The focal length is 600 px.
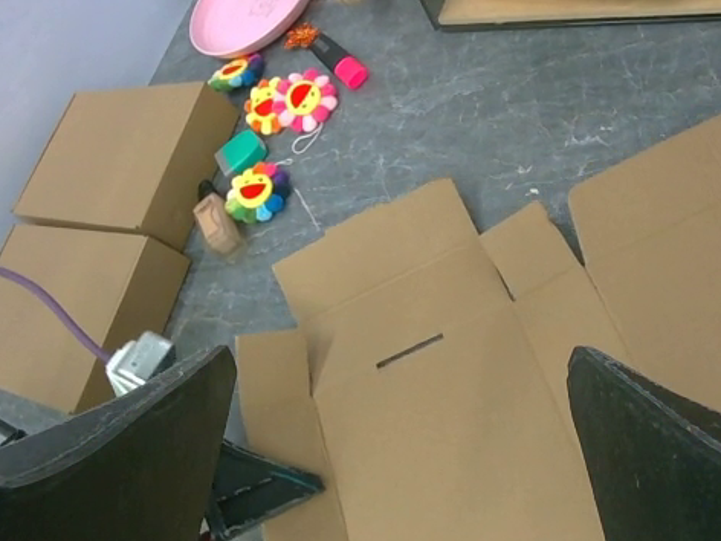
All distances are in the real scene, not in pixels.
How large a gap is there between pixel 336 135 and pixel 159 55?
0.459 meters

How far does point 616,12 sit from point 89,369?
22.48 inches

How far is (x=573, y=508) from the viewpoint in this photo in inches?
14.63

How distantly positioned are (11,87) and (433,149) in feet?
1.890

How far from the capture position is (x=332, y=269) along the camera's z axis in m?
0.552

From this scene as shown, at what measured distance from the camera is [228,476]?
0.434 m

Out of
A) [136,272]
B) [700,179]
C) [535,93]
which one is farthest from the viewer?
[136,272]

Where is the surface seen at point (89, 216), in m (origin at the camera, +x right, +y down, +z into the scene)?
(-0.297, -0.060, 0.678)

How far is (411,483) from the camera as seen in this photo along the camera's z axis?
1.423 feet

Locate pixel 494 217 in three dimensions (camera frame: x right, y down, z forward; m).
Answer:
(0.111, -0.044, 0.488)

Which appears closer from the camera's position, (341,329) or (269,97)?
(341,329)

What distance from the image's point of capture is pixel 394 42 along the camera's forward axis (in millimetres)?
635

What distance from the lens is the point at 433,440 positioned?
17.25 inches

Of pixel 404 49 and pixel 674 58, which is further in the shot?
pixel 404 49

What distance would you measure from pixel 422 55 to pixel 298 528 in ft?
1.492

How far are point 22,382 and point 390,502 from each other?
40.9 cm

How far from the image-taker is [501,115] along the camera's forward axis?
0.526 m

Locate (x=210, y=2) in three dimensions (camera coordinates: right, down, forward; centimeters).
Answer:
(-20.1, -36.0, 81.9)

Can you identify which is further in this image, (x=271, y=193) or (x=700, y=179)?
(x=271, y=193)

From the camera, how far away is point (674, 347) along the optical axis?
378 mm

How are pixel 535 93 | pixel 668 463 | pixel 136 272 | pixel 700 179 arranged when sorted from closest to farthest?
pixel 668 463 < pixel 700 179 < pixel 535 93 < pixel 136 272

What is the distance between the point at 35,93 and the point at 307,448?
2.059ft

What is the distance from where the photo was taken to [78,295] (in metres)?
0.632
